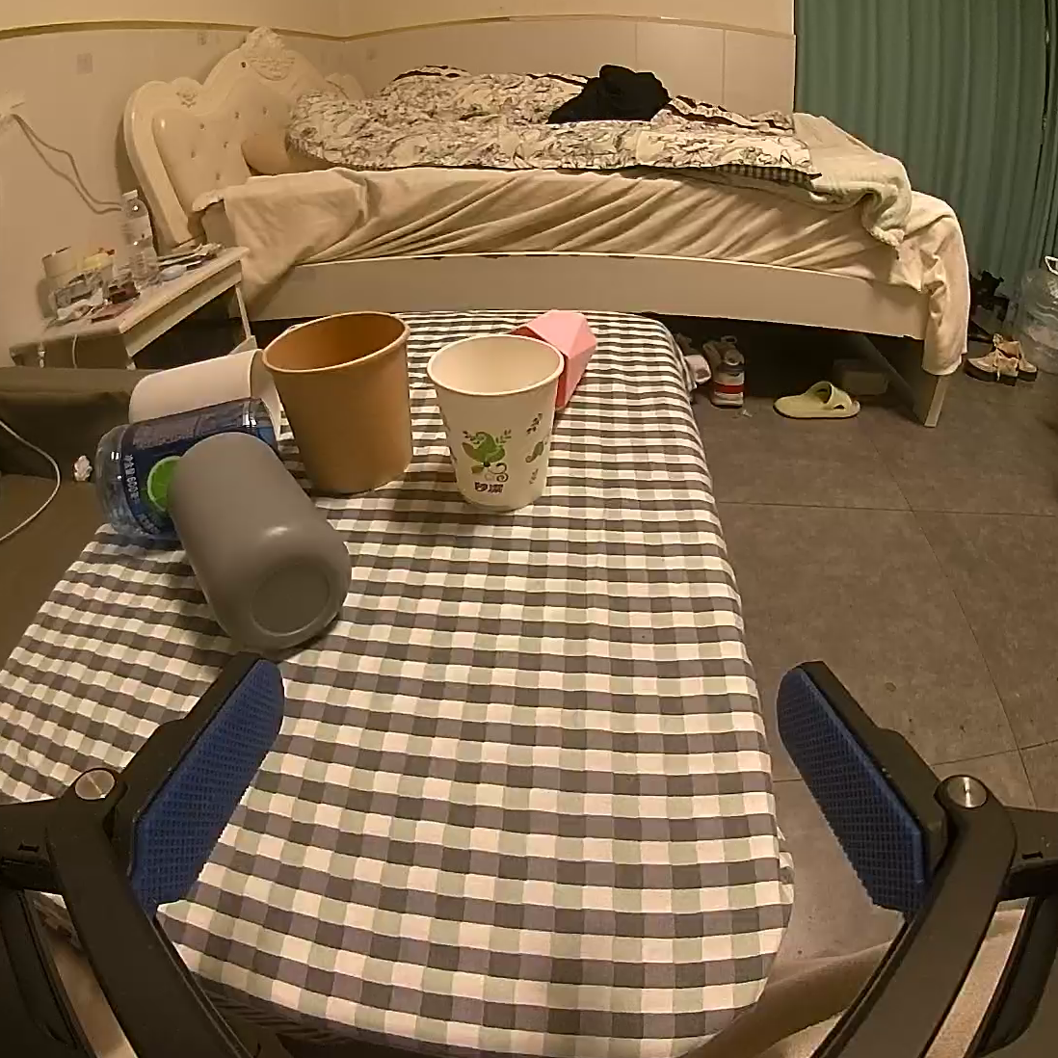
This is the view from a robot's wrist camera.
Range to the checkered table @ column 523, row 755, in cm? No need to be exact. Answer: From where the picture was taken, the checkered table @ column 523, row 755 is about 21 cm away.
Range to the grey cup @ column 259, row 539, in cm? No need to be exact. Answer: From where the picture was taken, the grey cup @ column 259, row 539 is about 23 cm away.
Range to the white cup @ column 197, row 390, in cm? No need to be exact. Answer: From where the picture was taken, the white cup @ column 197, row 390 is about 34 cm away.
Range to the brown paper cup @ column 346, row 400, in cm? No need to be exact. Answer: From where the picture was taken, the brown paper cup @ column 346, row 400 is about 31 cm away.
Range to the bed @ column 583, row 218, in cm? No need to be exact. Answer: From where the picture was taken, the bed @ column 583, row 218 is about 120 cm away.
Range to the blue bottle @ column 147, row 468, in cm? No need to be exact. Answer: From where the picture was taken, the blue bottle @ column 147, row 468 is about 28 cm away.
